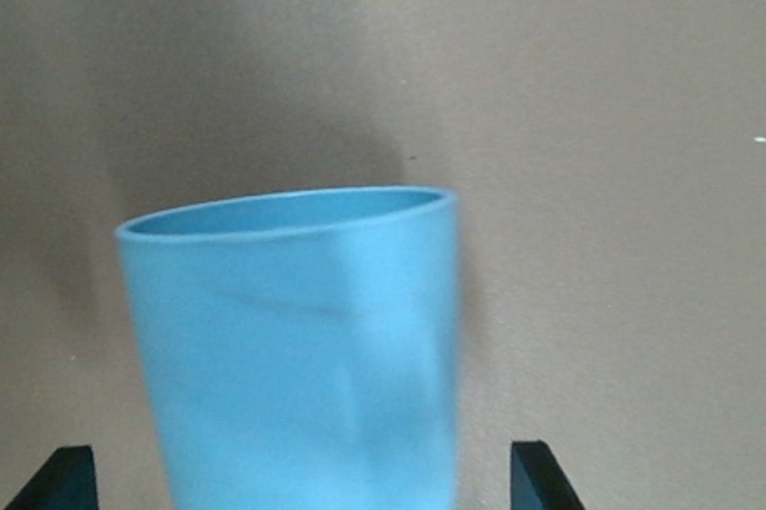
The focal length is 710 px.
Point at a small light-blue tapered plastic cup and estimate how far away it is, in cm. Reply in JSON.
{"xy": [296, 314], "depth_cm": 15.3}
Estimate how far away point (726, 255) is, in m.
0.208
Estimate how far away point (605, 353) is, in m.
0.206
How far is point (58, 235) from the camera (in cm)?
19.5
